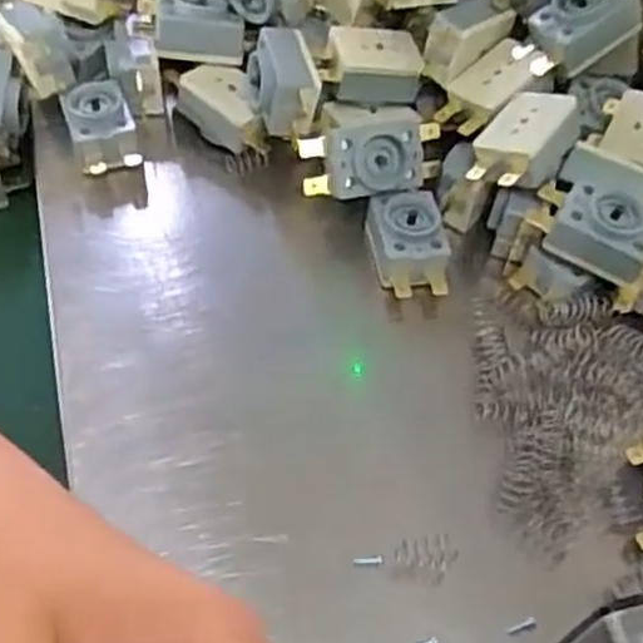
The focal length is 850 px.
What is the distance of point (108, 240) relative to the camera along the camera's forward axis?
352 millimetres

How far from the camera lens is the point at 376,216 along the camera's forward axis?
349 millimetres

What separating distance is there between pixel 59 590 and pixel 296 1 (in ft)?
0.920

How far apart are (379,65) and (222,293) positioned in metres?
0.119

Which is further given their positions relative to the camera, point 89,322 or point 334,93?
point 334,93

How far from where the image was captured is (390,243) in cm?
33.8

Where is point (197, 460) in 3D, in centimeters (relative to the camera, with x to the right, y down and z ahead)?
(-4.4, 5.0, 29.7)

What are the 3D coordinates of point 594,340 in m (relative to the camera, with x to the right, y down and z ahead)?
(0.103, 0.008, 0.319)

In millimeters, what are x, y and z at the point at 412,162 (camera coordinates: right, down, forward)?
(37, -64, 353)

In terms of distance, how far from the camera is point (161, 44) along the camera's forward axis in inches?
14.95

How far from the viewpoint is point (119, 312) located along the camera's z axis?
0.331m

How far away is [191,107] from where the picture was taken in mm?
379

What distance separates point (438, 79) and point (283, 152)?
0.075m

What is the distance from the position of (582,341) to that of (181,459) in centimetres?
15.5

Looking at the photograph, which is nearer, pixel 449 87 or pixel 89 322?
pixel 89 322

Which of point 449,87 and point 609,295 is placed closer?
point 609,295

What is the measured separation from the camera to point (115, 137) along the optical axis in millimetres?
361

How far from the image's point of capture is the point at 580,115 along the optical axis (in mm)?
360

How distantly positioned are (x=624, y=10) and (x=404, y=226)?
0.123m

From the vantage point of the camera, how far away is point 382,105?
376 mm

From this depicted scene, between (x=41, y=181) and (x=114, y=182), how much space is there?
0.107ft
